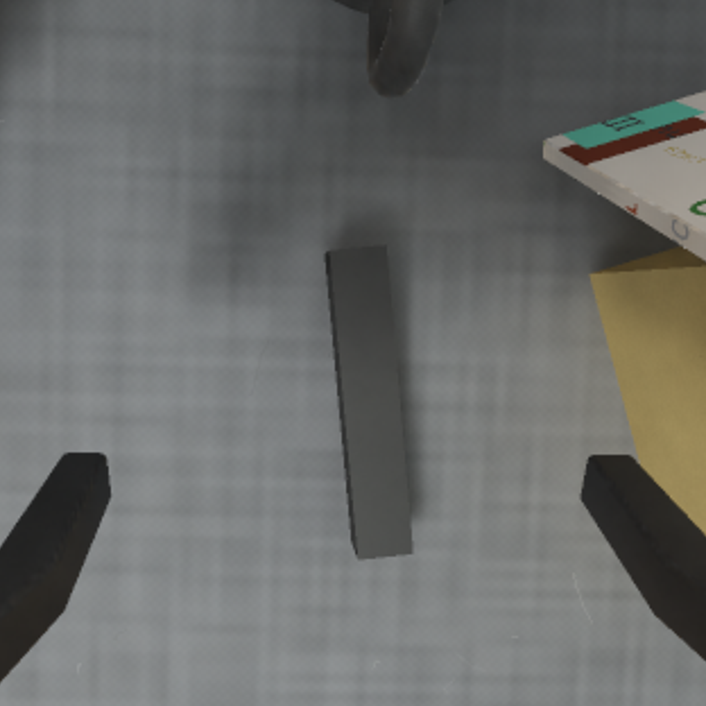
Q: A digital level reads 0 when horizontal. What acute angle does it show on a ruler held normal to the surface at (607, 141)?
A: 29°
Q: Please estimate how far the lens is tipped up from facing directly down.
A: 9°
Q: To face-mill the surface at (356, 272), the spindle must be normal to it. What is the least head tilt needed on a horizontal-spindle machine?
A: 90°
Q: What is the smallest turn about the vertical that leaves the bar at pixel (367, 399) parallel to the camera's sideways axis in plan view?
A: 85°
